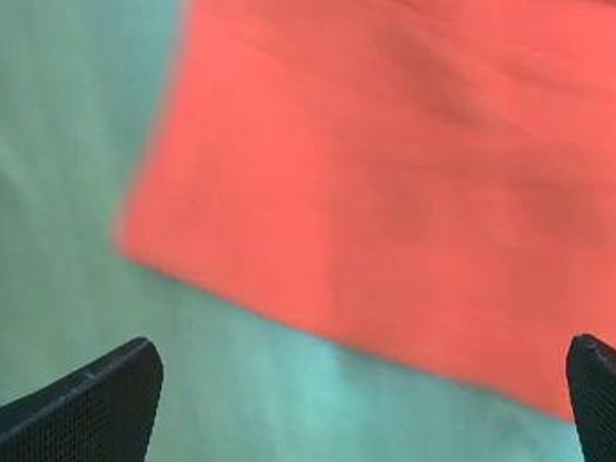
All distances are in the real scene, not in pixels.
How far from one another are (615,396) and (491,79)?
0.413 ft

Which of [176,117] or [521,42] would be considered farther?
[176,117]

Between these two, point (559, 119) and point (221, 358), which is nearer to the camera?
point (559, 119)

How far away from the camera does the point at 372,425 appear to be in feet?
0.758

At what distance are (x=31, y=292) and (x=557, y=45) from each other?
0.199 meters

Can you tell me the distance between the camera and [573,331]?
0.210 meters

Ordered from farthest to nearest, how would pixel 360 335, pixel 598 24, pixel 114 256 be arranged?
1. pixel 114 256
2. pixel 360 335
3. pixel 598 24

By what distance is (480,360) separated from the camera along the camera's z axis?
22.0 centimetres

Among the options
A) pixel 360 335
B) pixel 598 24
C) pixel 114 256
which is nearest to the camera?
pixel 598 24

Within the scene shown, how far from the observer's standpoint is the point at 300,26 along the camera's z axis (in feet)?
0.760

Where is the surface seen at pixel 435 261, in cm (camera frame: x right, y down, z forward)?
(4.1, 1.0, 22.3)

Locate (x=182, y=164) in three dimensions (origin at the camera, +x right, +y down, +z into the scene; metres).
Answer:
(-0.042, -0.022, 0.246)

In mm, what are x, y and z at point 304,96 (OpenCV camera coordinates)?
(-1, -43, 232)

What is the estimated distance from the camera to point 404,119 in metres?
0.223

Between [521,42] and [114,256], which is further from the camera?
[114,256]

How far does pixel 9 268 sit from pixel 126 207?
0.169 ft

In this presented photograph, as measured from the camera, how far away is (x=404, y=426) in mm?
228

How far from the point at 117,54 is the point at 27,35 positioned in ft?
0.116

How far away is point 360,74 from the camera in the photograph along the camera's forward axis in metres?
0.227

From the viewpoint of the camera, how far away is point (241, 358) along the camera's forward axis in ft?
0.797

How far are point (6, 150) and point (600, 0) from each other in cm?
20.8

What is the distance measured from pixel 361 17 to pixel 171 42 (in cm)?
6.6

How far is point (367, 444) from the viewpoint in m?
0.232
